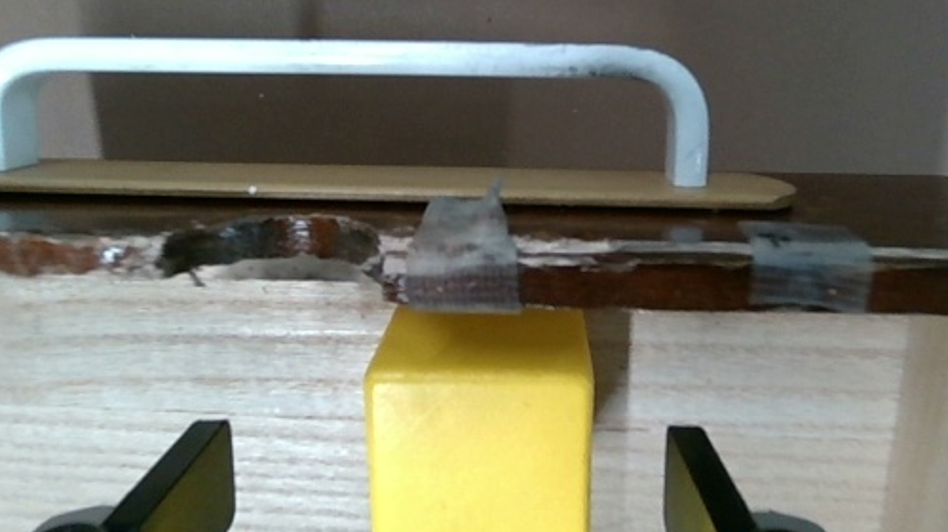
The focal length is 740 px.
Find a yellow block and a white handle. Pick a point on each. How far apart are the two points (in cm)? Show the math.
Yellow block: pixel (475, 399), depth ~ 15.5 cm
White handle: pixel (8, 82), depth ~ 16.5 cm
Gap in the image plane ~ 12.7 cm
Depth gap = 16.5 - 15.5 = 1.0 cm
Total distance = sqrt(gap in the image plane**2 + depth gap**2) = sqrt(12.7**2 + 1.0**2) = 12.7 cm
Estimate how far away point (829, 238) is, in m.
0.134
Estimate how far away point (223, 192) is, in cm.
16.0
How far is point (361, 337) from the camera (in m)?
0.208
